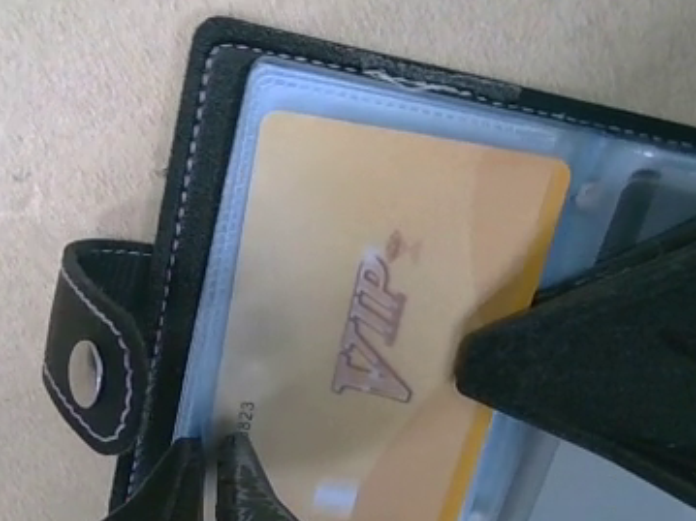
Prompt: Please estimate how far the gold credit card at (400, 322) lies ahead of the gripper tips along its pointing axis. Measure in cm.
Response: 1.4 cm

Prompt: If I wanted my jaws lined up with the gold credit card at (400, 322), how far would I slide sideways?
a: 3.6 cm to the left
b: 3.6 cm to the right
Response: b

